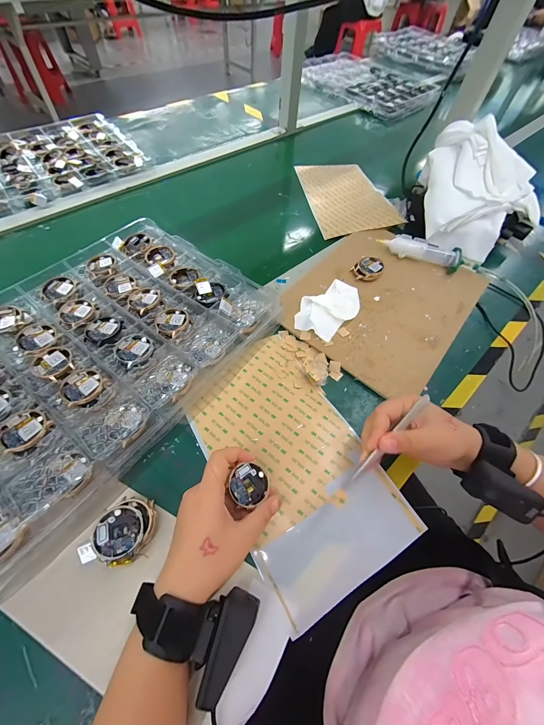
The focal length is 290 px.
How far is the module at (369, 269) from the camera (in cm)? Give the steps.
Opposite edges: (350, 269), (383, 269)
Real span ≈ 5.7 cm
Span in the image = 383 - 350 = 33 px
Distance = focal length * real span / span in the image = 290 * 5.7 / 33 = 50.1 cm
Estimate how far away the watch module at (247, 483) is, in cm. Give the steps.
Opposite edges: (247, 462), (247, 510)
Real span ≈ 5.0 cm
Span in the image = 510 - 462 = 48 px
Distance = focal length * real span / span in the image = 290 * 5.0 / 48 = 30.2 cm
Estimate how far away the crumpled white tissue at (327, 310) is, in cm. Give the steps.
Opposite edges: (343, 281), (318, 337)
Real span ≈ 9.4 cm
Span in the image = sqrt((343 - 318)^2 + (337 - 281)^2) = 61 px
Distance = focal length * real span / span in the image = 290 * 9.4 / 61 = 44.7 cm
